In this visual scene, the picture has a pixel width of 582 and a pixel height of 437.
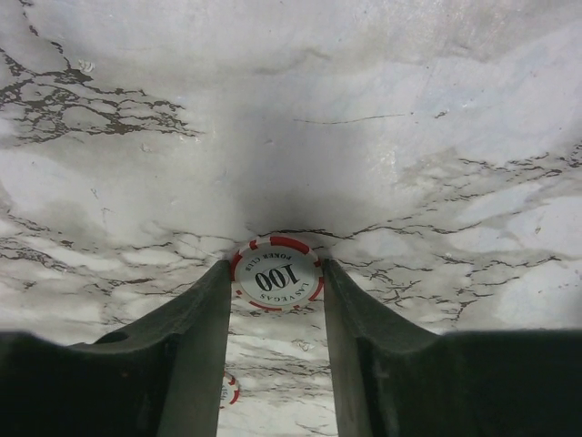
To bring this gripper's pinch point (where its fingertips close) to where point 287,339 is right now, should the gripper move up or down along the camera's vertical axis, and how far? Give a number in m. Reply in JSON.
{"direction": "down", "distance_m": 0.039}

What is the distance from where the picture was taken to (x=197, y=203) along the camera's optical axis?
0.135m

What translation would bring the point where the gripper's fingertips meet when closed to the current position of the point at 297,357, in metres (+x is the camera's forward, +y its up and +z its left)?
(0.037, -0.052, -0.008)

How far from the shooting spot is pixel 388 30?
0.101m

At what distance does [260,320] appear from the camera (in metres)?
0.170

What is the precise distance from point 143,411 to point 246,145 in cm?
8.4

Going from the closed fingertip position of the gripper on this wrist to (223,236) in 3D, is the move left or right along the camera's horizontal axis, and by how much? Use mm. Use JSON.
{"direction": "left", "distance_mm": 22}

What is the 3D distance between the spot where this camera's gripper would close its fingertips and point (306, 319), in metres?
0.036

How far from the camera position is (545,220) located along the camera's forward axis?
135mm

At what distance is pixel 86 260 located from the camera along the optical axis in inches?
6.01

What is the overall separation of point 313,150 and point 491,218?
7.3 centimetres

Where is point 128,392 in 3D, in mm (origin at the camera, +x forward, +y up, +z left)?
(55, -27, 26)

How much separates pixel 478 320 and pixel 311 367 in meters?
0.087

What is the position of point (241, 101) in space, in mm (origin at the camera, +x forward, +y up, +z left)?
(113, 38, 17)

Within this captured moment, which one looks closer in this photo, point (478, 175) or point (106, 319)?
point (478, 175)

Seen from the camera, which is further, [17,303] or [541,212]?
[17,303]

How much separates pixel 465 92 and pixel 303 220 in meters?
0.069

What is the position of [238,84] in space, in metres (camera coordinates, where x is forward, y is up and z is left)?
(0.110, 0.042, 0.017)

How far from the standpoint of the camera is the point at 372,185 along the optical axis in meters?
0.129

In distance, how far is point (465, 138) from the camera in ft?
0.387

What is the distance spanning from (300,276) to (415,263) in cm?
4.8

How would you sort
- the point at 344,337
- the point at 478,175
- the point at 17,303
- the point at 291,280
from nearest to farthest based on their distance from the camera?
the point at 344,337 < the point at 478,175 < the point at 291,280 < the point at 17,303

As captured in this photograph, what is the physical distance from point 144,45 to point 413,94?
3.26 inches

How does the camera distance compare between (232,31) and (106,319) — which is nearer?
(232,31)

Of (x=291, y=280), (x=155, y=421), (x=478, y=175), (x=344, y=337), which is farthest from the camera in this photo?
(x=291, y=280)

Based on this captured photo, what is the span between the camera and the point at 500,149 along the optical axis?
0.392ft

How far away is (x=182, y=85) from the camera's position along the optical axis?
0.111 m
